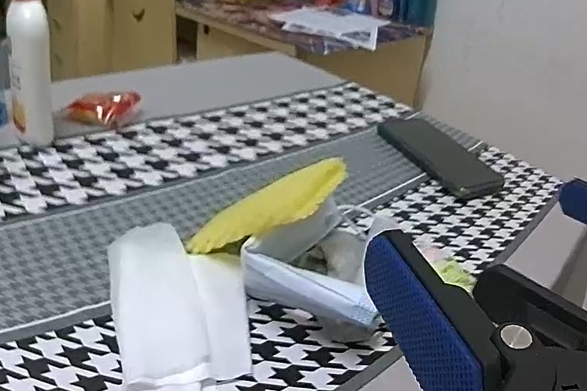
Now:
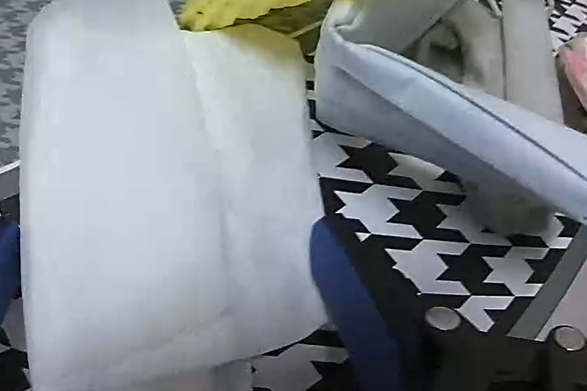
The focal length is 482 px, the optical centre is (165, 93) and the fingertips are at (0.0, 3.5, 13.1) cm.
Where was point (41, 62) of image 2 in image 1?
[119, 262]
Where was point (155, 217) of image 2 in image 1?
[169, 321]
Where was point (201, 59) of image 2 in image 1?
[195, 265]
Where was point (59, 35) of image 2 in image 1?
[127, 250]
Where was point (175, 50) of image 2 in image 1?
[183, 261]
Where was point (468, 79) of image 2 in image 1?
[329, 271]
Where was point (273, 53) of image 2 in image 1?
[228, 264]
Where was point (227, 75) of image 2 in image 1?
[207, 272]
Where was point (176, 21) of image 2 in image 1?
[183, 249]
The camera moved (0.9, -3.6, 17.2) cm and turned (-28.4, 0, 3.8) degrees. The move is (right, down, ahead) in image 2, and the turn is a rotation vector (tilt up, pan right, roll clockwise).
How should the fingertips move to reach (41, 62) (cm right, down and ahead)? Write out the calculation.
Match in image 1: (119, 262)
Lens distortion: small
Corrected for the turn = (119, 262) rotated by (28.4, 0, -3.8) degrees = (124, 19)
Shift in x = 124 − 41 = 83 px
Pixels from centre = 124 − 165 = -41 px
Depth = (focal length × move right − pixels from centre × move ahead) / shift = (482 × 0.9 − (-41) × 17.2) / 83 = (433.8 − (-705.2)) / 83 = 1139 / 83 = 13.7 cm
Right of the camera = (x − centre x) × depth / focal length = (41 − 165) × 13.7 / 482 = -3.5 cm
Down from the camera = (y − centre y) × depth / focal length = (62 − 93) × 13.7 / 482 = -0.9 cm
From the fingertips = (right, down, depth) − fingertips = (-3.5, -0.9, 13.7) − (0.0, 3.5, 13.1) = (-3.5, -4.4, 0.6) cm
Between the fingers? no
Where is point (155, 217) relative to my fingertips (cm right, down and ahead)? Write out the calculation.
Match in image 1: (169, 321)
Lens distortion: too large to triangulate
Estimated depth ≈ 11.1 cm
Right of the camera = (x − centre x) × depth / focal length = (155 − 165) × 11.1 / 482 = -0.2 cm
Down from the camera = (y − centre y) × depth / focal length = (217 − 93) × 11.1 / 482 = 2.9 cm
From the fingertips = (right, down, depth) − fingertips = (-0.2, 2.9, 11.1) − (0.0, 3.5, 13.1) = (-0.2, -0.6, -2.0) cm
Between the fingers? maybe
